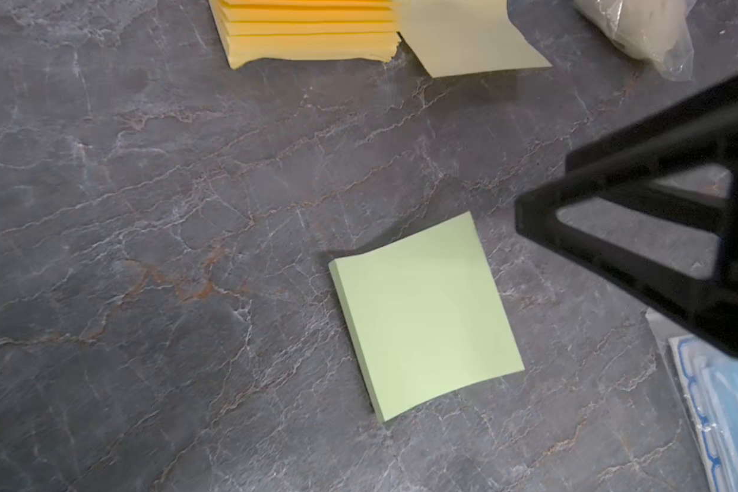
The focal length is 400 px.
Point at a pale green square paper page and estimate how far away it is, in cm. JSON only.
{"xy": [431, 334], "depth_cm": 20.0}
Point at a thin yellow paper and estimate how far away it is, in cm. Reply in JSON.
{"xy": [463, 37], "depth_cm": 26.1}
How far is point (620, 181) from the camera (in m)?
0.128
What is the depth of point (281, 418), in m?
0.181
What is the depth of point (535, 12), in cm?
29.3
